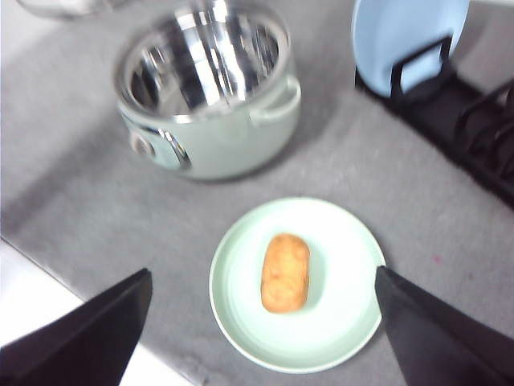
Operator: Could you tell me the width of the potato near (284, 283), in cm? Just the number.
Robot: 4.9
Operator: Can you tell how far the green plate near (309, 339) is from the camera, in cm? Just the number.
Robot: 38.6
Operator: depth of the potato near (284, 283)
Report lengths in cm. Just the number.
Robot: 37.6
